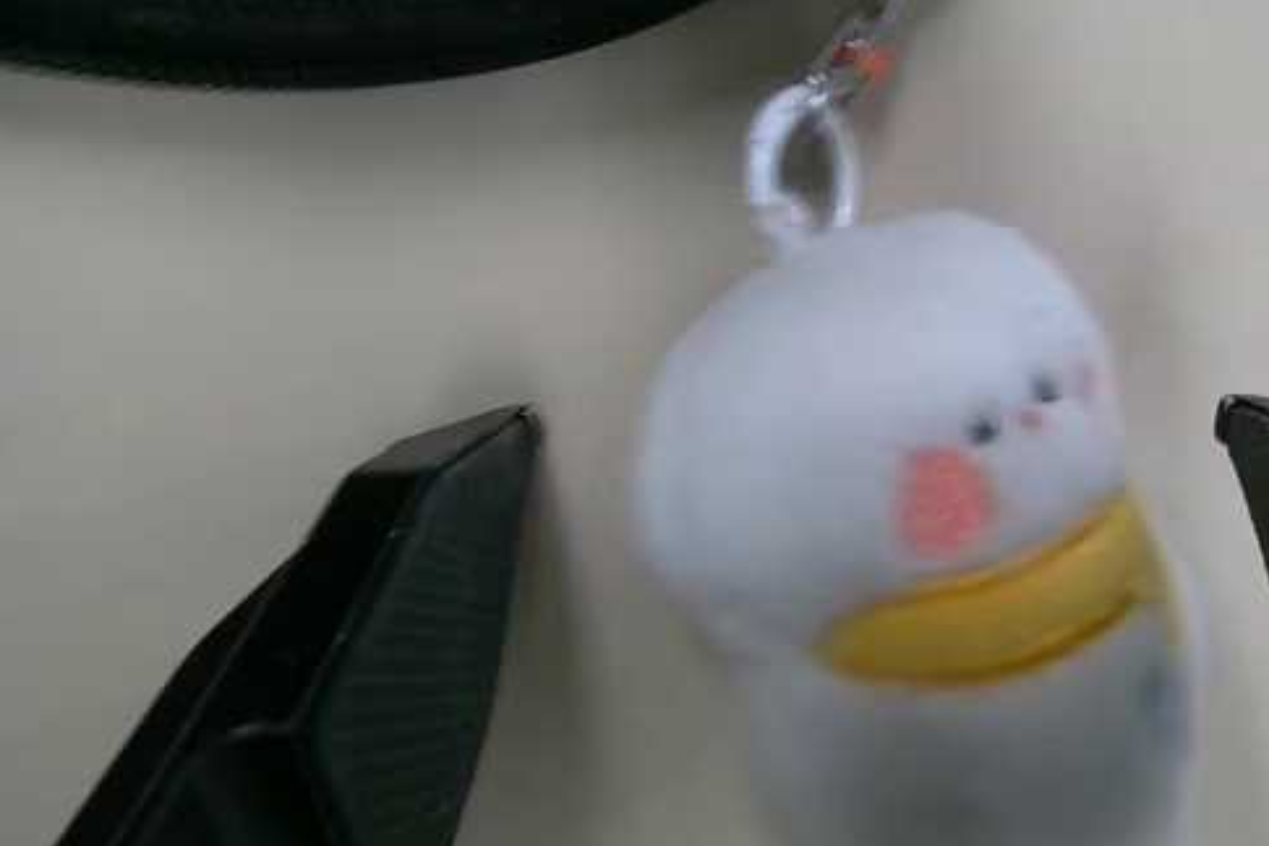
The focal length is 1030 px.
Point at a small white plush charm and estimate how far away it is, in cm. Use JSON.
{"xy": [891, 520], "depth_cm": 8.3}
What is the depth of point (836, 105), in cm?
11.2
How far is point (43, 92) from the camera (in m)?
0.09
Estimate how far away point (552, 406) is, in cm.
10.1
